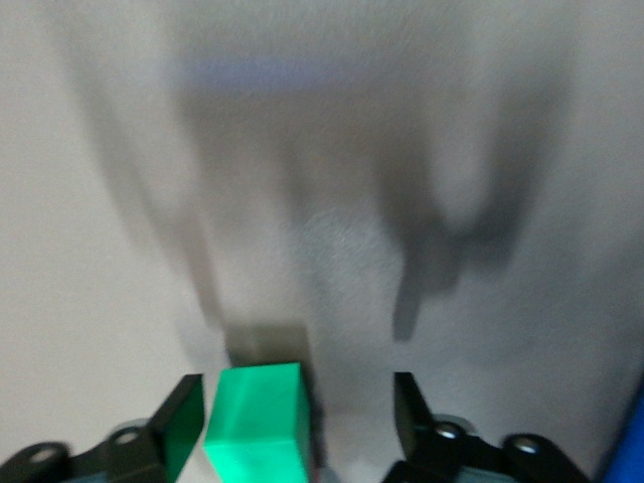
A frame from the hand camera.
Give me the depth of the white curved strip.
no white curved strip in view
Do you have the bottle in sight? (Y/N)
N
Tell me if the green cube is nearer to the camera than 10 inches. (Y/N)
Y
